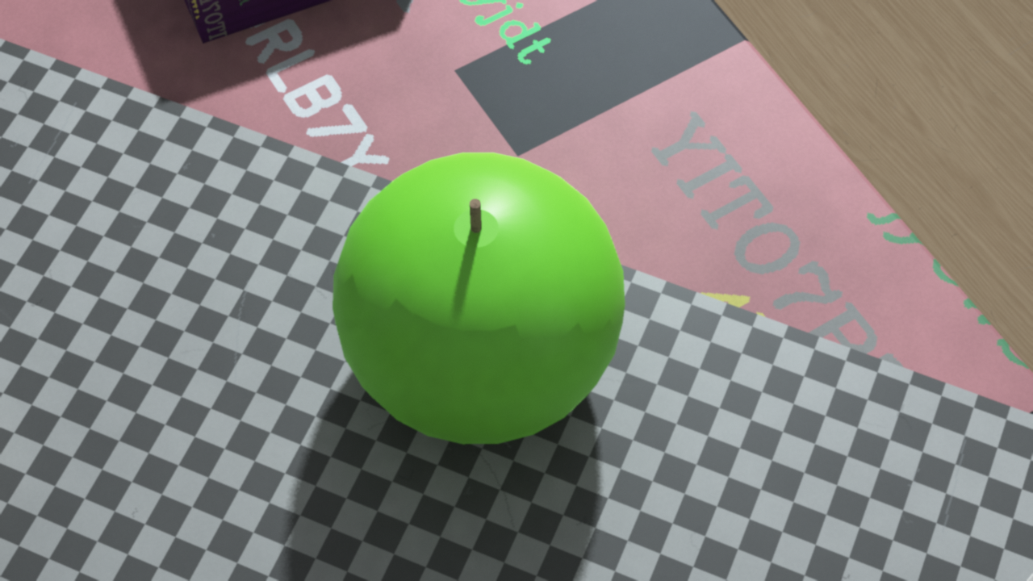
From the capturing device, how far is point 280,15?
0.475 meters

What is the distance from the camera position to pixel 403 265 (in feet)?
1.198

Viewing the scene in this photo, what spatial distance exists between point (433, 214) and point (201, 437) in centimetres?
9.0

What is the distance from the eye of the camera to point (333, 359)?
421 mm

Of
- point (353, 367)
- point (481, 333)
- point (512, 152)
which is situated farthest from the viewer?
point (512, 152)

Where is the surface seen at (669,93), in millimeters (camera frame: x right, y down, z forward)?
(43, -55, 463)

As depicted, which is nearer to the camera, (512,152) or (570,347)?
(570,347)

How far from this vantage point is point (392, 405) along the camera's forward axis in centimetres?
37.9

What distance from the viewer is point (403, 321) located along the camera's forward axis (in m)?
0.364

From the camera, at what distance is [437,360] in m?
0.363

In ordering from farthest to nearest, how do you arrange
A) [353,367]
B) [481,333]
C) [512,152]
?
1. [512,152]
2. [353,367]
3. [481,333]

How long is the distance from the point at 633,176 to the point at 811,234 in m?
0.050

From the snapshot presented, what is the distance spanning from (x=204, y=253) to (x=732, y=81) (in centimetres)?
15.3

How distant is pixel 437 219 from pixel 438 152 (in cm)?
8.9

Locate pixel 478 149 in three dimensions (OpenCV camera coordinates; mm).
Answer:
(-10, -38, 454)

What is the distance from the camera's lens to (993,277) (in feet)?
3.774

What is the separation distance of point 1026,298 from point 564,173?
77.0cm

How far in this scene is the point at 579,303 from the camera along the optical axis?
36.8 cm

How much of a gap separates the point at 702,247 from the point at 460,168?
0.289ft

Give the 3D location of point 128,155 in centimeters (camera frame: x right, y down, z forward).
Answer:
(-10.5, -3.7, 45.1)

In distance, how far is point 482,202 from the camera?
0.369m
